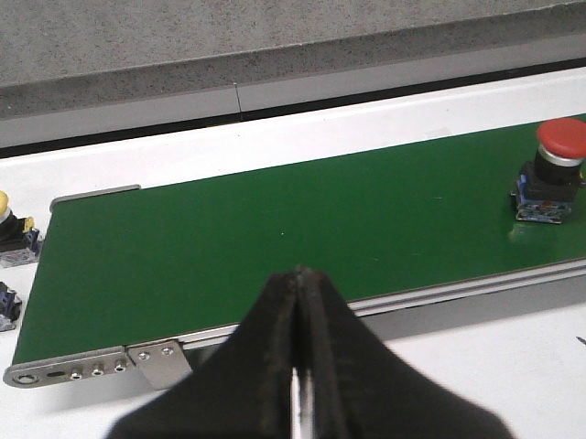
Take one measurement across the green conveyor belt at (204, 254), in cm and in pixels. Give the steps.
Physical size ≈ 37.3 cm
Endpoints: (33, 284), (510, 201)
Size in pixels = √((510 − 33)² + (284 − 201)²) = 484 px
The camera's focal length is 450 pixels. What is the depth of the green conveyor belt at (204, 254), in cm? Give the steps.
Depth = focal length × physical size ÷ size in pixels = 450 × 37.3 ÷ 484 = 34.7 cm
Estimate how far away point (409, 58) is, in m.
0.544
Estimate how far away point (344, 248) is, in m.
0.341
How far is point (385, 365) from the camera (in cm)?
7.3
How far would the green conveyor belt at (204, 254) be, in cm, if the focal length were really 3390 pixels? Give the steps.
Depth = focal length × physical size ÷ size in pixels = 3390 × 37.3 ÷ 484 = 261.3 cm
